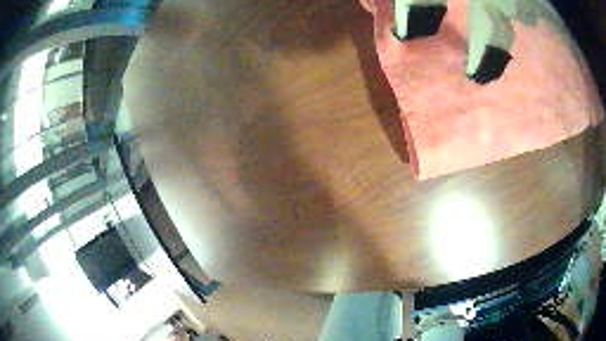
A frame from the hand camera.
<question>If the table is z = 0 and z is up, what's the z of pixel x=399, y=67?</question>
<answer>2.7 cm</answer>
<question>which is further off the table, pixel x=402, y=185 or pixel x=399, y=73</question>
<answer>pixel x=399, y=73</answer>
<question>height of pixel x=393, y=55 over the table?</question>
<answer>2.4 cm</answer>
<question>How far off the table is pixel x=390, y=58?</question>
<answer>2.5 cm</answer>
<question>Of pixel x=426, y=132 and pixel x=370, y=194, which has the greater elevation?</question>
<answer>pixel x=426, y=132</answer>
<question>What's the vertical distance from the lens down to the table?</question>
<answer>16.9 cm</answer>
